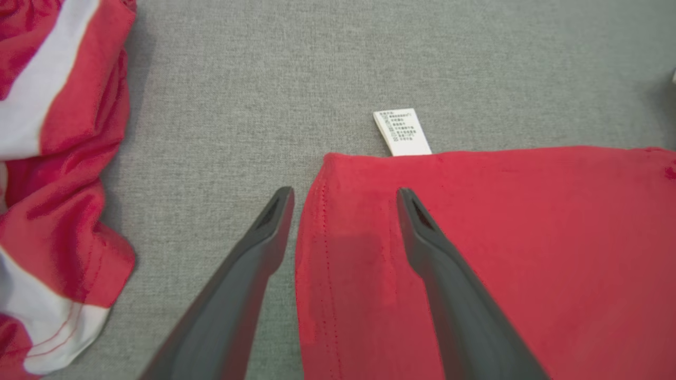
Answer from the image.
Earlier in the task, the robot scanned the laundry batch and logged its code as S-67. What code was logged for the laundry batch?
The laundry batch code was S-67.
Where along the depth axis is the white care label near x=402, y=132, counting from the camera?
~0.143 meters
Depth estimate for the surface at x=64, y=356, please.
~0.104 meters
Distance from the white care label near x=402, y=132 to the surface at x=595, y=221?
~0.129 meters
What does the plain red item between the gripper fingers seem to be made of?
It seems to be made of soft fabric.
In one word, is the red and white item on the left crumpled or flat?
Crumpled
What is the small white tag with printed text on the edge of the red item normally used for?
Giving product or care information
